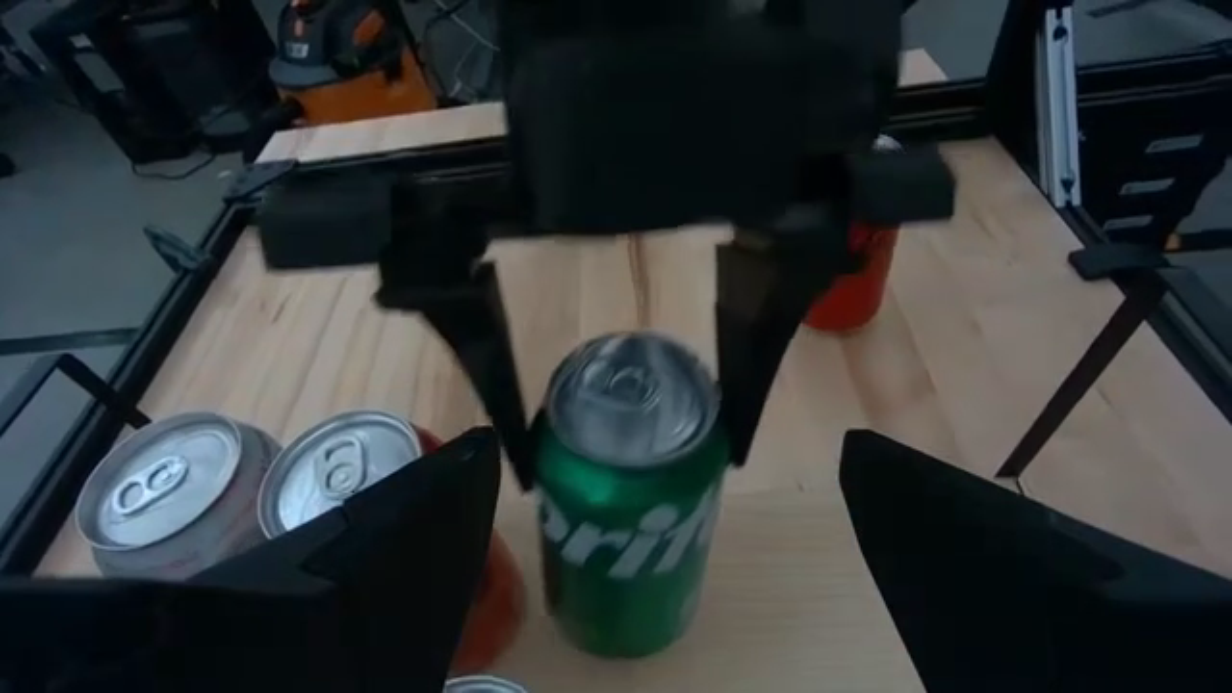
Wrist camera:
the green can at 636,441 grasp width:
5.6 cm.
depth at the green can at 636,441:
18.0 cm.
